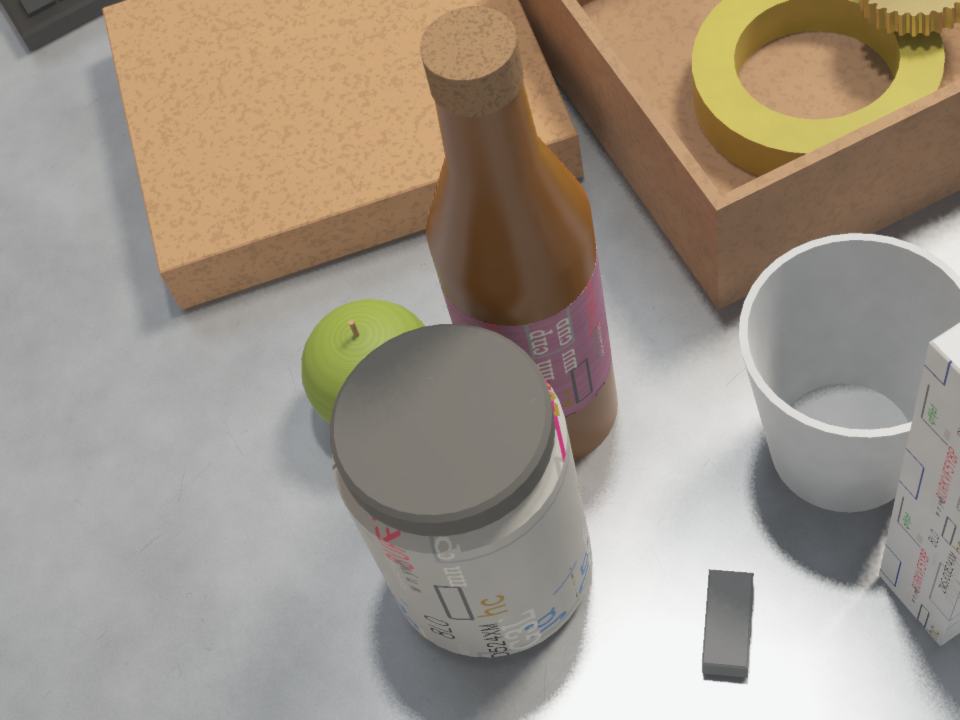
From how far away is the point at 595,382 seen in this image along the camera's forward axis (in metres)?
0.590

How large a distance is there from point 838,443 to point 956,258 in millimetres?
169

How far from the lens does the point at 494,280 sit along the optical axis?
1.674 ft

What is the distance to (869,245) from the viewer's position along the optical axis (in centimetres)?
55.8

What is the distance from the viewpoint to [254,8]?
75.1cm

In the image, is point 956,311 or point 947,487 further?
point 956,311

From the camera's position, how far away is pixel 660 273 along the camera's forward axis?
0.671 metres

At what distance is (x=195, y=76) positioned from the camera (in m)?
0.732

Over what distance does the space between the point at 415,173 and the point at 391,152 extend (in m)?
0.018

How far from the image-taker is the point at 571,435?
609mm

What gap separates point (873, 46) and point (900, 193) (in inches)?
4.04

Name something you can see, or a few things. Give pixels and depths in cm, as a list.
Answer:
- jar [463, 487]: 48.5 cm
- box [290, 129]: 70.5 cm

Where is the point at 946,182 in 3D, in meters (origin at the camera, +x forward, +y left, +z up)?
(0.659, -0.209, 0.080)

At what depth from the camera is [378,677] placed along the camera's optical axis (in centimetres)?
59.3

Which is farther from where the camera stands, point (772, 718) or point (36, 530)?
point (36, 530)

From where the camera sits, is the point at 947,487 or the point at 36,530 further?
the point at 36,530

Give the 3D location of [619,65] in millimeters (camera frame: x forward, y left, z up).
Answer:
(640, -61, 128)

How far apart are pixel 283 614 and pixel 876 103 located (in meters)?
0.349
